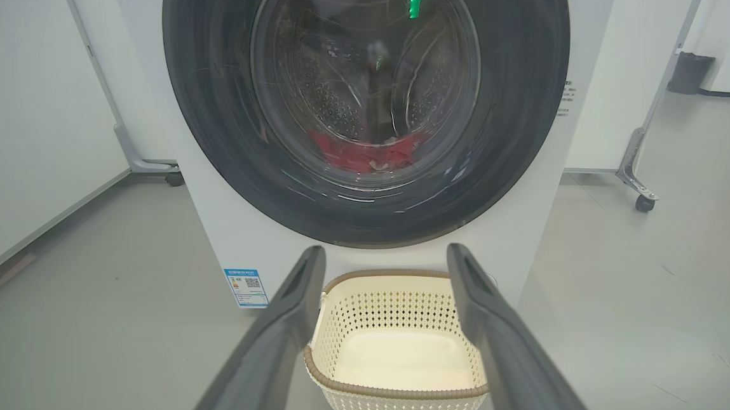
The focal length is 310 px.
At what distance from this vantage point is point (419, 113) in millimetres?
475

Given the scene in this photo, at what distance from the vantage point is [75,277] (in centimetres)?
76.8

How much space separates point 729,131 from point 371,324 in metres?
2.358

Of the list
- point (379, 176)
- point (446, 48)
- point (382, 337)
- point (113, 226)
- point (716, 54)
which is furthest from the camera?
point (716, 54)

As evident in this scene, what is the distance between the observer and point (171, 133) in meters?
0.457

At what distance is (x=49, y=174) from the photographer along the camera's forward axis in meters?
0.850

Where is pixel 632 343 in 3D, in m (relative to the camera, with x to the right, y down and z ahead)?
(0.520, 0.268, 0.549)

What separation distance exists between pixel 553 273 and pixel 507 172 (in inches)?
18.28

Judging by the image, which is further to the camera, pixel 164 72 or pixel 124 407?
pixel 124 407

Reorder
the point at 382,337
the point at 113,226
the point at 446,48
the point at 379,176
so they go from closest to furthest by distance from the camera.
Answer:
the point at 446,48 → the point at 379,176 → the point at 382,337 → the point at 113,226

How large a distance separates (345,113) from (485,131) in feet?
0.698

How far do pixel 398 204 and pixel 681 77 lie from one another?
3.000 m

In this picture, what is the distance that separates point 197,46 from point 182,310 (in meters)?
0.546

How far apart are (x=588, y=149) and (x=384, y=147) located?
2.857 feet

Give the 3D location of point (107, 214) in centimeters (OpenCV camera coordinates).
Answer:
(-82.3, 3.2, 101.2)

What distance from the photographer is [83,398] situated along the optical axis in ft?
1.663

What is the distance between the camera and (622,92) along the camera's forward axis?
35.03 inches

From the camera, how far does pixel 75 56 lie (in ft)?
3.004

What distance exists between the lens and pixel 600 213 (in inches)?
36.56

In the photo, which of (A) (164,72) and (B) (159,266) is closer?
(A) (164,72)

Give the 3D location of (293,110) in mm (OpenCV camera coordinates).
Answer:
(-104, -139, 470)

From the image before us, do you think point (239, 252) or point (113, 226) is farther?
point (113, 226)

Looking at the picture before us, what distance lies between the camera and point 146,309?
677mm
